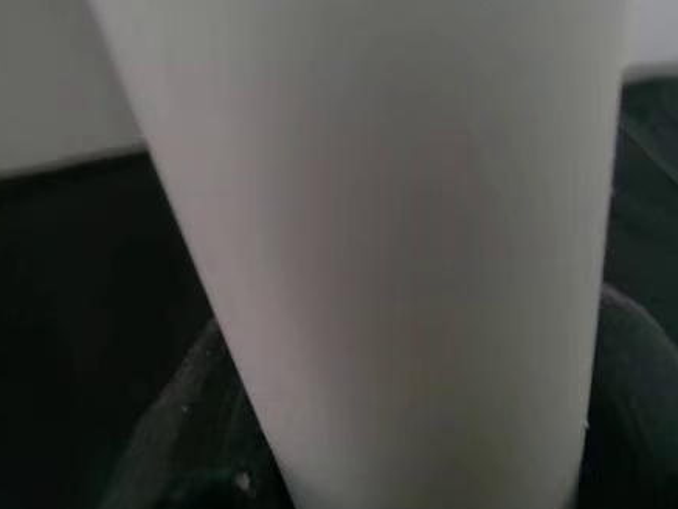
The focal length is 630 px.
### What's the distance to point x=621, y=304 from the camera position?
(A) 43 millimetres
(B) 68 millimetres
(C) 27 millimetres
B

### Point x=357, y=117 is how far from the camera?
(A) 29 millimetres
(B) 51 millimetres
B

### Say the depth of point x=487, y=322.
(A) 52 millimetres
(B) 29 millimetres
A

